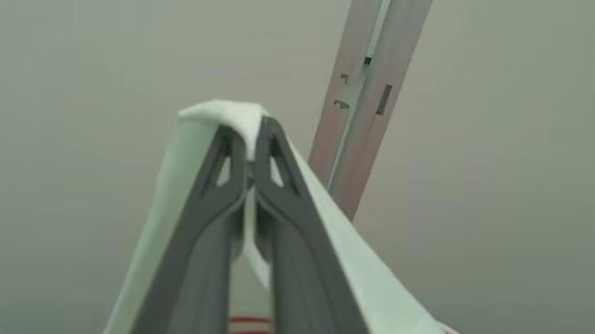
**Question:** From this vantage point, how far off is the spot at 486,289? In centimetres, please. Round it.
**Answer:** About 63cm

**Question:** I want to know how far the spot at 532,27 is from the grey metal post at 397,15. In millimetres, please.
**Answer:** About 141mm

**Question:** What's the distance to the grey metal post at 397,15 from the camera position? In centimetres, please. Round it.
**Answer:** About 44cm

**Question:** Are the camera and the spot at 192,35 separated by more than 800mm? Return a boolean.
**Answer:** False

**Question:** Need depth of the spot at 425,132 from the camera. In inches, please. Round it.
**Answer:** About 20in

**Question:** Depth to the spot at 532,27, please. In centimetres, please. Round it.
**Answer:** About 46cm

